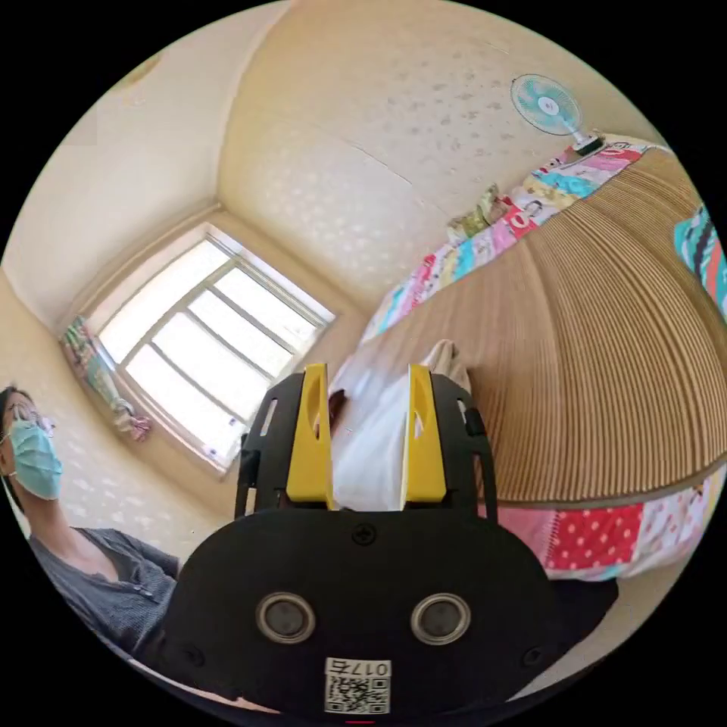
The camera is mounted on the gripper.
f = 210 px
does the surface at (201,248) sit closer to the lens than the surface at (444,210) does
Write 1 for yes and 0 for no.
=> 0
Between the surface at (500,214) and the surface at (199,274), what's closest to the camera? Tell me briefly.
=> The surface at (500,214), by the look of it.
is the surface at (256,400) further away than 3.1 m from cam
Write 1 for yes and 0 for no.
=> 0
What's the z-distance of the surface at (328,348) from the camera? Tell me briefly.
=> The camera is 2.73 m from the surface at (328,348).
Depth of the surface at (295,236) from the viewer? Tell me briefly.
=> The camera is 2.45 m from the surface at (295,236).
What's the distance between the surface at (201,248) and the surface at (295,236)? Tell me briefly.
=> About 1.80 m, straight-line.
